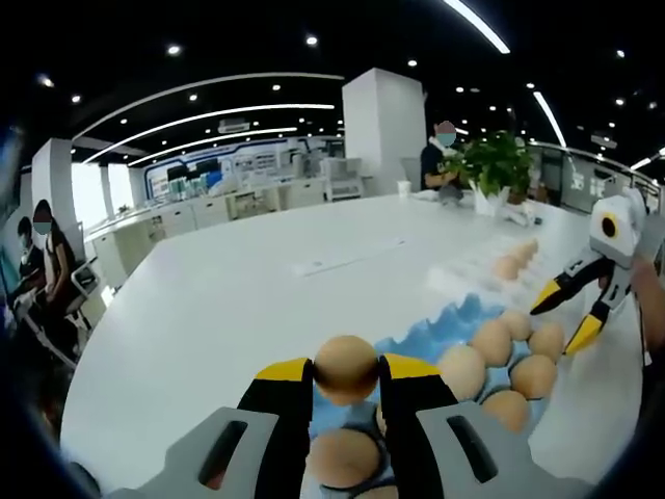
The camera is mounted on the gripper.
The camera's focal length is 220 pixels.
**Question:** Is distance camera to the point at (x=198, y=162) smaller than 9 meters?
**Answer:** yes

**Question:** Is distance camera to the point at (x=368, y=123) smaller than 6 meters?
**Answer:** yes

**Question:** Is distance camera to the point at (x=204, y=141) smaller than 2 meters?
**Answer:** no

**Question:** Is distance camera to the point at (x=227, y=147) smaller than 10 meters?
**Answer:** yes

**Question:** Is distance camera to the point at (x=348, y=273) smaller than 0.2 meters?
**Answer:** no

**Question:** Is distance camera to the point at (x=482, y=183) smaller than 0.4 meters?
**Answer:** no

